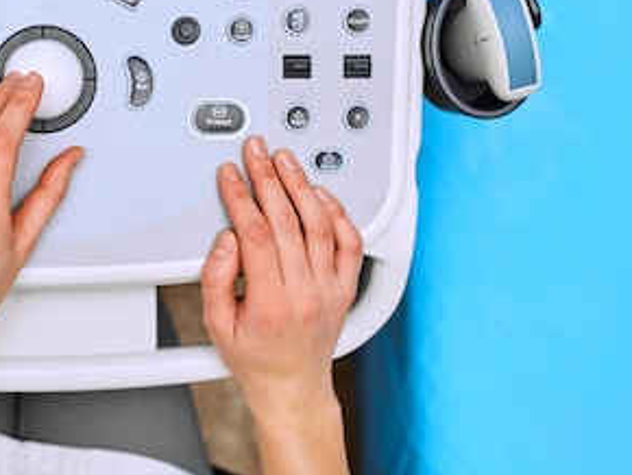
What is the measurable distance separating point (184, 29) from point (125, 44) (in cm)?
4

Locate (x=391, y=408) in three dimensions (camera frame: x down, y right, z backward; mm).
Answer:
(154, 66, -1028)

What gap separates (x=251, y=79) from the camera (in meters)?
0.76

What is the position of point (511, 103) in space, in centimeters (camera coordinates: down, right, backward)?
(-9, 13, -76)

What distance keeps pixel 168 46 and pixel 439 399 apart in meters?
0.38

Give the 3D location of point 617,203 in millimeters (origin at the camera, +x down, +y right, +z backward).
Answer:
(-29, 247, -947)

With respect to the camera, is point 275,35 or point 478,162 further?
point 478,162

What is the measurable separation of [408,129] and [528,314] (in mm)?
231

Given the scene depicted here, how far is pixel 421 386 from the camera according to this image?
3.12 feet

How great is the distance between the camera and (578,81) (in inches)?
37.3

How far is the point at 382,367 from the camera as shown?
1070 millimetres

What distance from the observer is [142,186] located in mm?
756

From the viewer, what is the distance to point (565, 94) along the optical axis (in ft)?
3.11

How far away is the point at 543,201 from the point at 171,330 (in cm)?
36

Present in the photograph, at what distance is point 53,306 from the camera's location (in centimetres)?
79

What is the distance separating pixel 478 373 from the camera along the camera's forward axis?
3.07 feet

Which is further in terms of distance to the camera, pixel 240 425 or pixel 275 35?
pixel 240 425

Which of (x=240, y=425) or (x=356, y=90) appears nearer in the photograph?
(x=356, y=90)

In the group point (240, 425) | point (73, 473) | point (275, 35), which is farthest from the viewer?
point (240, 425)

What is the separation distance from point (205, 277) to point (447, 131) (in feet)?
0.95

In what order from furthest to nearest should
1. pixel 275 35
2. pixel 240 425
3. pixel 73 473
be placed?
pixel 240 425, pixel 73 473, pixel 275 35

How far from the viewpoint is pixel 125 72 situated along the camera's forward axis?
747 millimetres

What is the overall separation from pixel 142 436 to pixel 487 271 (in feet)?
1.07
